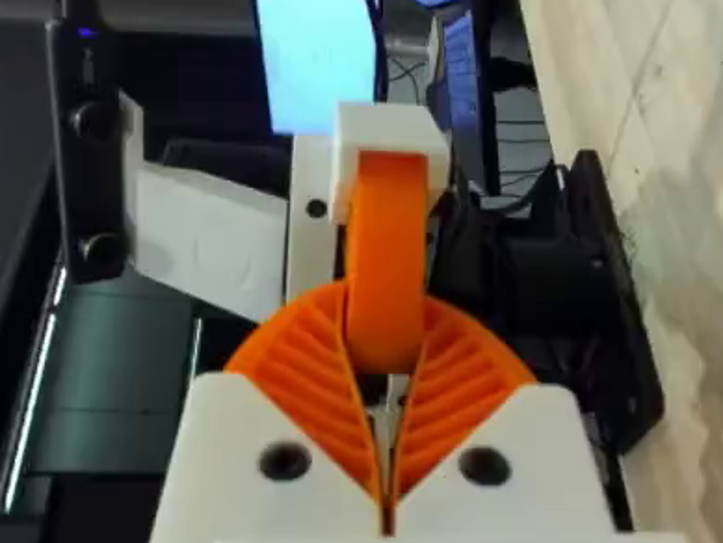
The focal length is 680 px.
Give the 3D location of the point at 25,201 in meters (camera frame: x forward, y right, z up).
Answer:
(2.974, -1.467, 0.304)

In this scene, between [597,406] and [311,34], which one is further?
[311,34]

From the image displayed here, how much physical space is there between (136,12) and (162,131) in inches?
30.82

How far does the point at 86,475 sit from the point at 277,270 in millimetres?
1846

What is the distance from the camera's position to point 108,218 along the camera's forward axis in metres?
0.327

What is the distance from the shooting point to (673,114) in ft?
1.182

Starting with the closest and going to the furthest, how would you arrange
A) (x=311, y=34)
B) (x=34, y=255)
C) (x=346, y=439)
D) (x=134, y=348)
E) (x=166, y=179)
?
(x=346, y=439) < (x=166, y=179) < (x=311, y=34) < (x=34, y=255) < (x=134, y=348)

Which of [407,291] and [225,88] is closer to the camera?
[407,291]

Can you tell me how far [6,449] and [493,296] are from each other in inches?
108.44

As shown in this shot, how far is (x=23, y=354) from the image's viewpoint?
109.59 inches

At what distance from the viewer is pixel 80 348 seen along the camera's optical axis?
329.6cm

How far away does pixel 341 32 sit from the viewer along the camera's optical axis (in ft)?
6.427

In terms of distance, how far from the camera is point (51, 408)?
10.250ft

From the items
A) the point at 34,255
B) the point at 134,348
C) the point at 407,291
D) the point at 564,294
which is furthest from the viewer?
the point at 134,348

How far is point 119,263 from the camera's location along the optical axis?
336 millimetres

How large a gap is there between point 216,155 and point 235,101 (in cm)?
336.5

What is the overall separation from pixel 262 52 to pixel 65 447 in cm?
202.3

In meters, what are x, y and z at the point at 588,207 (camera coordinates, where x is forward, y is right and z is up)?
(0.449, 0.149, 0.042)

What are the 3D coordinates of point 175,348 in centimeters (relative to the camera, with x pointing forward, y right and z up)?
(335.0, -91.6, -38.1)

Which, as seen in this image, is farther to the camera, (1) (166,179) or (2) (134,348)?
(2) (134,348)

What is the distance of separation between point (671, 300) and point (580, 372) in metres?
0.103

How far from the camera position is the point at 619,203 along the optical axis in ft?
1.394

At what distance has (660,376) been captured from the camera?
14.23 inches
